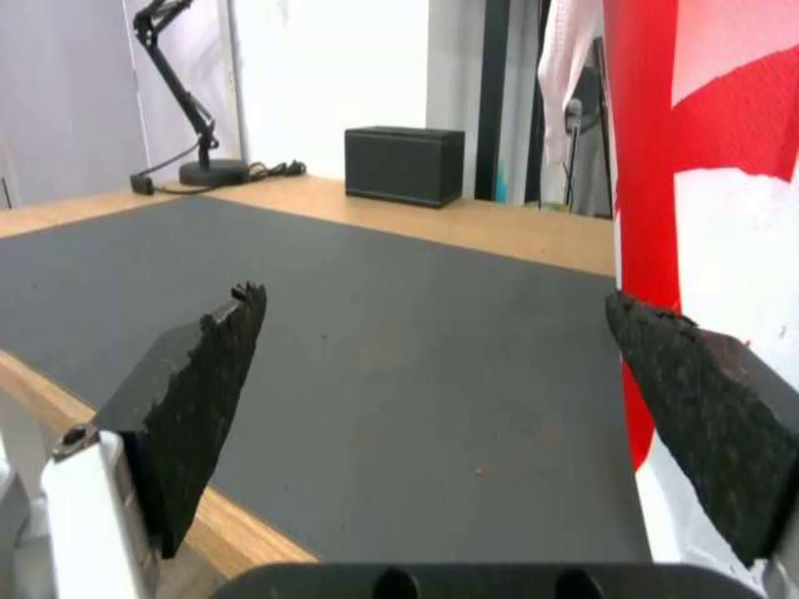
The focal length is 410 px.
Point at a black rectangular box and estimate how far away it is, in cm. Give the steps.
Pixel: (395, 163)
Opposite edges: (345, 162), (462, 169)
Apparent span = √((462 - 345)² + (169 - 162)²) = 117 px
Physical span ≈ 22.4 cm
Depth = focal length × physical span / apparent span = 410 × 22.4 / 117 = 78.5 cm
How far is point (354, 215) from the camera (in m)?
0.69
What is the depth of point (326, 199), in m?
0.79
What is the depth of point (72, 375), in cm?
31.7
